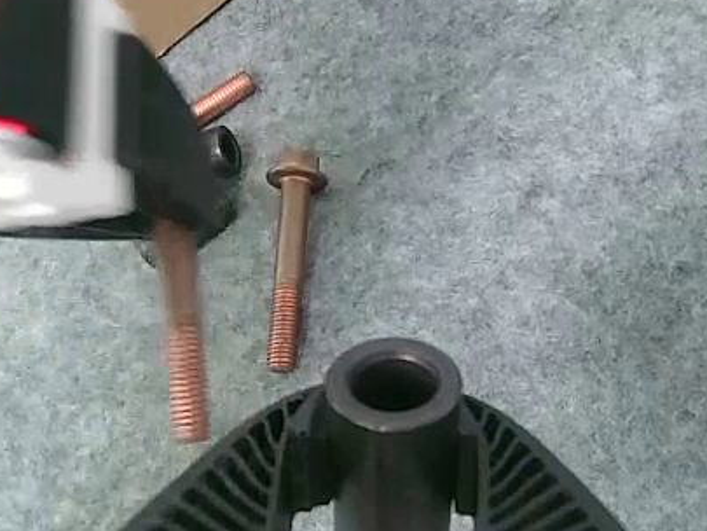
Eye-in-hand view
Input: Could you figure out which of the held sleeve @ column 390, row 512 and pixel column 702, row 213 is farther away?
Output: Pixel column 702, row 213 is the more distant one.
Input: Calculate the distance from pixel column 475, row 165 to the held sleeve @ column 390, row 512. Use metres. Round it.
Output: About 0.17 metres.
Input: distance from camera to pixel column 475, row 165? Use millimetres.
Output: 261 millimetres, roughly.
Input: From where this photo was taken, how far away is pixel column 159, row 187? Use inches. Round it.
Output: Approximately 6 inches.
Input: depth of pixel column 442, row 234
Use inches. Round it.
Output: It's about 10 inches away.
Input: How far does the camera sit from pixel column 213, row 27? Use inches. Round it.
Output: Close to 13 inches.
